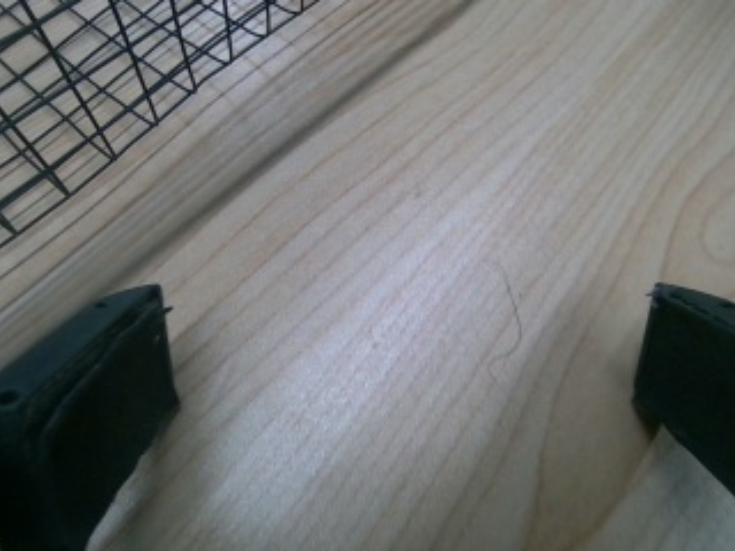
Q1. Which of the spot at (276, 104) or the spot at (453, 494) is the shorter distance from the camera?
A. the spot at (453, 494)
B. the spot at (276, 104)
A1. A

Q2. From this vantage point, how far off is the spot at (697, 180)?
A. 0.13 m
B. 0.25 m
A2. A

Q3. Please report the distance between the lens and the spot at (614, 233).
A. 0.12 m
B. 0.03 m
C. 0.06 m
A3. A

Q4. please estimate depth for the spot at (60, 272)
A. 0.11 m
B. 0.03 m
C. 0.05 m
D. 0.24 m
A4. A

Q5. need distance the spot at (361, 393) to the spot at (60, 272)
A. 0.07 m
B. 0.04 m
C. 0.15 m
D. 0.02 m
A5. A

